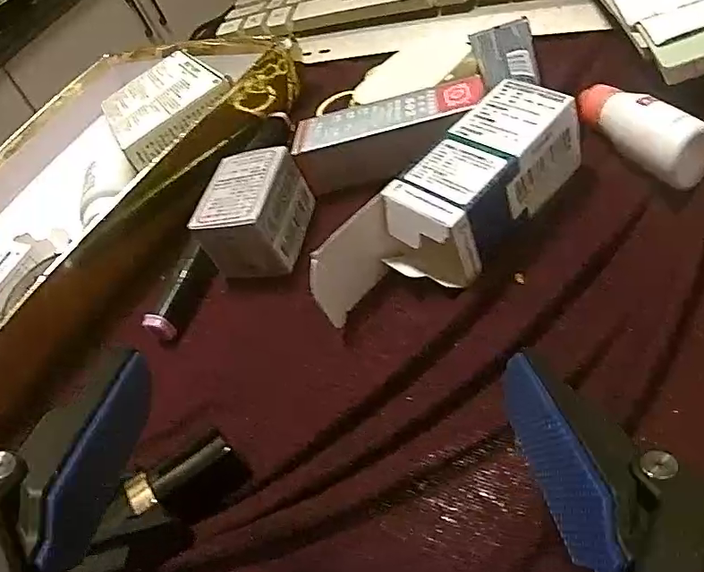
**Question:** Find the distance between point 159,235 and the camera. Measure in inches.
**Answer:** 10.8

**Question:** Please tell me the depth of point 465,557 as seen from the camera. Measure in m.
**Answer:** 0.137

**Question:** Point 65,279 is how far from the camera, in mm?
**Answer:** 231

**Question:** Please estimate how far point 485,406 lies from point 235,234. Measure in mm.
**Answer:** 117

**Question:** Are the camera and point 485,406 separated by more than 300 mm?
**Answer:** No.

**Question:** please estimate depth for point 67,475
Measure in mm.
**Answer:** 74

